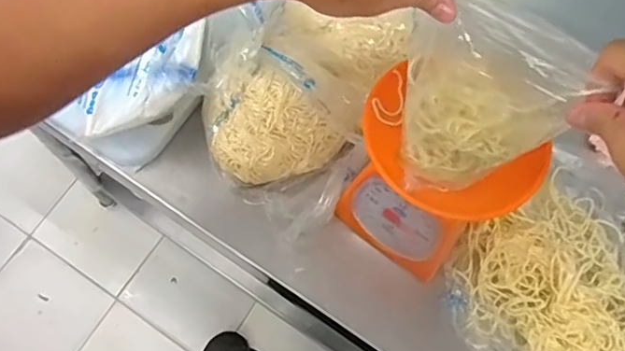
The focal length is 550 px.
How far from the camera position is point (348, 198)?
0.573 metres

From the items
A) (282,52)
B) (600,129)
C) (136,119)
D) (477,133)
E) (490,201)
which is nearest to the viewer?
(600,129)

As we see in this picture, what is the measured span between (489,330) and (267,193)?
0.266 meters

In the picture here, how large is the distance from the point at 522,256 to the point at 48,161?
1.252 meters

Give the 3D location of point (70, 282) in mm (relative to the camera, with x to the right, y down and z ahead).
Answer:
(-632, 274, 1426)

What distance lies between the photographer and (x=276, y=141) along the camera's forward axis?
1.884 ft

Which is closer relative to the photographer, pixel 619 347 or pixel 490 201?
pixel 490 201

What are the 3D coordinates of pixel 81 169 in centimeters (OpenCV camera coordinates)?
(-52.5, -1.6, 122.2)

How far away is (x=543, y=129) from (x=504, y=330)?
261mm

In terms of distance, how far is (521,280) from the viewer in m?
0.587

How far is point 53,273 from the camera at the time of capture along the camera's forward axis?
1427 millimetres

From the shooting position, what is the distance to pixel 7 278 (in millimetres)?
1406

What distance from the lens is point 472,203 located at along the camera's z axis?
46.1 centimetres

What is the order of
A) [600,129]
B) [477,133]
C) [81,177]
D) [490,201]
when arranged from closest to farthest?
[600,129], [477,133], [490,201], [81,177]

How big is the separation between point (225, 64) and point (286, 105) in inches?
3.18

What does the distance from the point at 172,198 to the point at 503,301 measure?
375mm

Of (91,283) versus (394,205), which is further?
(91,283)

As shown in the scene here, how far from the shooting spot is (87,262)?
149.0cm

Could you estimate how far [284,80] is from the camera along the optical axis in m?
0.582

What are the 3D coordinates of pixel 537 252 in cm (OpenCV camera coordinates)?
(22.4, 7.5, 57.2)

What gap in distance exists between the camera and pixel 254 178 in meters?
0.583

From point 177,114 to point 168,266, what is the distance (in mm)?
899
